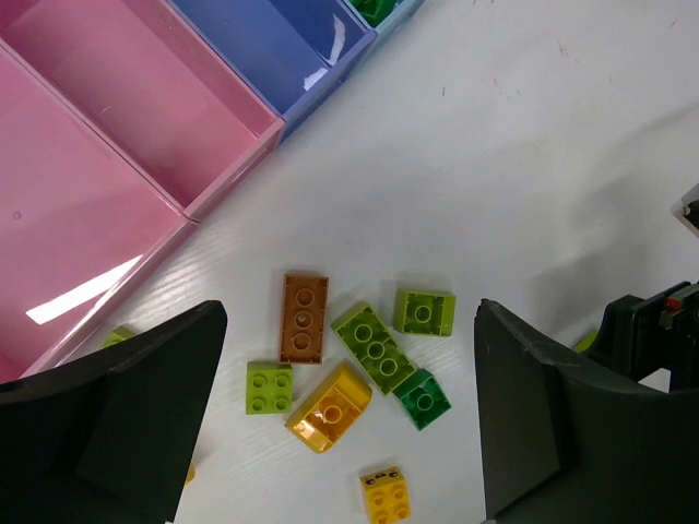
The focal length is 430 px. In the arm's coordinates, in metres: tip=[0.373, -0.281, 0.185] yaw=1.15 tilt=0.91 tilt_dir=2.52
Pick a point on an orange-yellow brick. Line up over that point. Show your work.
Orange-yellow brick: pixel (387, 499)
Going straight down, the gripper lands at: (284, 289)
Offset right in the picture ~ 0.077 m
Offset up in the picture ~ -0.158 m
Picture right, in the arm's axes = (cos(yaw), sin(yaw)) = (cos(1.15), sin(1.15)) = (0.408, 0.913)
Picture up, in the arm's axes = (-sin(yaw), cos(yaw)) = (-0.913, 0.408)
Move = offset right * picture right + offset up * picture up = 0.077 * (0.408, 0.913) + (-0.158) * (-0.913, 0.408) = (0.176, 0.006) m
Target = tip + move = (0.373, -0.281) + (0.176, 0.006) = (0.549, -0.275) m
Distance to move = sqrt(0.176**2 + 0.006**2) = 0.176 m
Lined up before the move (within 0.02 m)? 0.176 >= 0.02, so no
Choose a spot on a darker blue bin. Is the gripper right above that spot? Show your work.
Darker blue bin: pixel (295, 49)
Going straight down, the gripper lands at: (284, 289)
Offset right in the picture ~ 0.006 m
Offset up in the picture ~ 0.171 m
Picture right, in the arm's axes = (cos(yaw), sin(yaw)) = (cos(1.15), sin(1.15)) = (0.408, 0.913)
Picture up, in the arm's axes = (-sin(yaw), cos(yaw)) = (-0.913, 0.408)
Move = offset right * picture right + offset up * picture up = 0.006 * (0.408, 0.913) + 0.171 * (-0.913, 0.408) = (-0.154, 0.075) m
Target = tip + move = (0.373, -0.281) + (-0.154, 0.075) = (0.219, -0.206) m
Distance to move = sqrt((-0.154)**2 + 0.075**2) = 0.171 m
Lined up (within 0.02 m)? 0.171 >= 0.02, so no
